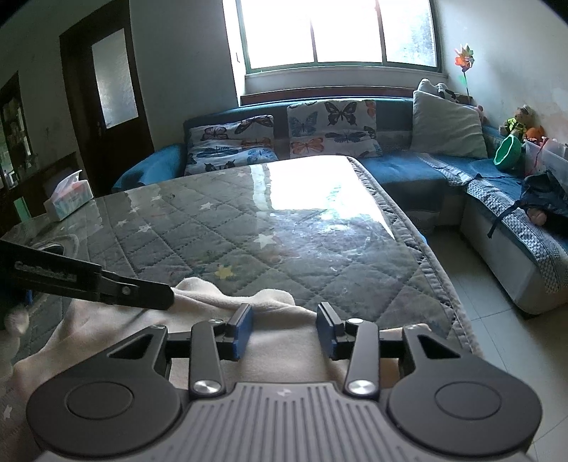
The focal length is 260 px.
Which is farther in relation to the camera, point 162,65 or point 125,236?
point 162,65

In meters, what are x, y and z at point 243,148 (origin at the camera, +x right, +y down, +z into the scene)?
(-0.259, -0.622, 1.584)

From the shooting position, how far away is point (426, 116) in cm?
144.2

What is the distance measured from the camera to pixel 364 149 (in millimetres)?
1520

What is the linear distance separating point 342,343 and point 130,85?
2.725 meters

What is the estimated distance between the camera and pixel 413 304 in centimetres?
17.7

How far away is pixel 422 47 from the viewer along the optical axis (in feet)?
5.889

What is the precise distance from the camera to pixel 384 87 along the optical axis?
6.070 ft

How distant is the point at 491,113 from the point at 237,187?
218.7 cm

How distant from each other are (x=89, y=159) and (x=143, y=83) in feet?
3.100

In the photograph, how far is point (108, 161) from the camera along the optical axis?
6.680 ft

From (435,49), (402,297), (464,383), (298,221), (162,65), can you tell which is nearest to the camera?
(464,383)

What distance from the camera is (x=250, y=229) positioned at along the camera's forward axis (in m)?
0.299

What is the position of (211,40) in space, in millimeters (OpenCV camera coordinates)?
(-520, -1466, 1401)

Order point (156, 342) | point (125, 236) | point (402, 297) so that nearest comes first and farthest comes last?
1. point (156, 342)
2. point (402, 297)
3. point (125, 236)

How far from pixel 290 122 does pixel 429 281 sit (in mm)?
1624

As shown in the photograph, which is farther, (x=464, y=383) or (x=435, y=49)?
(x=435, y=49)

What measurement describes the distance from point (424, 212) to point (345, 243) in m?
1.201

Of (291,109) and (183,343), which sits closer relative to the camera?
(183,343)

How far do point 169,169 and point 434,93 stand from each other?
75.45 inches

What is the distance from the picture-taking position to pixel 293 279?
22.0 centimetres

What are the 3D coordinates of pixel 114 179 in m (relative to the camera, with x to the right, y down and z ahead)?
(-1.650, -0.653, 2.120)

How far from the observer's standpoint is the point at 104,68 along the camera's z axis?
5.321ft
